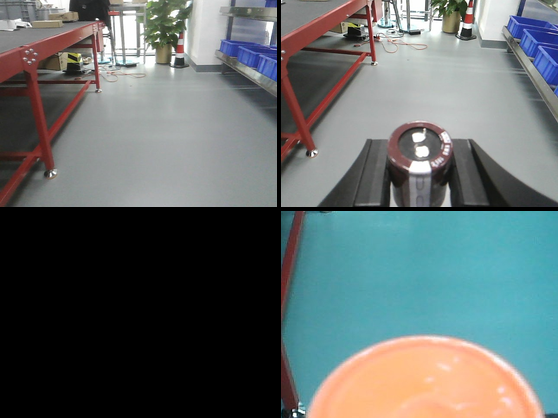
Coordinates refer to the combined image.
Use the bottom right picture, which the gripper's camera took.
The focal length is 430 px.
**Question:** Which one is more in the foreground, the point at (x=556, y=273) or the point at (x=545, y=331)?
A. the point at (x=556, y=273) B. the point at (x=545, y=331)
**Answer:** B.

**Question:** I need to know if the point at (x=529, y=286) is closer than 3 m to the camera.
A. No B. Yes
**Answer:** B.

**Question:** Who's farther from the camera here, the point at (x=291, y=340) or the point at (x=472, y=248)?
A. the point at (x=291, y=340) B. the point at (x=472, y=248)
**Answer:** B.

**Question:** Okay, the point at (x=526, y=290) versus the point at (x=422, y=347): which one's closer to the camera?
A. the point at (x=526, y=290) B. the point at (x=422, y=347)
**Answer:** B.

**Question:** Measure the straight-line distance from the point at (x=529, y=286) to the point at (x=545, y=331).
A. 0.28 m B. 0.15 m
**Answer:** A.

